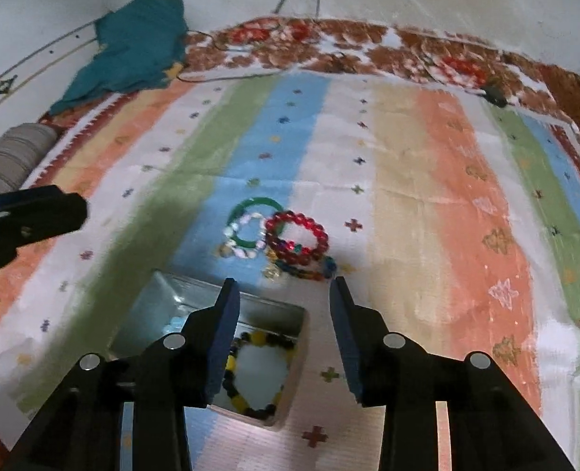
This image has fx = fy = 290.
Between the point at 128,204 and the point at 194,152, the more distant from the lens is the point at 194,152.
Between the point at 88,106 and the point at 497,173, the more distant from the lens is the point at 88,106.
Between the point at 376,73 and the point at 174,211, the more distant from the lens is the point at 376,73.
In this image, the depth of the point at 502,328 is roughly 23.4 cm.
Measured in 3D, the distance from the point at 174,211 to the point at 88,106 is 62.6 cm.
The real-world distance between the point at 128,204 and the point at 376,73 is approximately 62.2 cm.
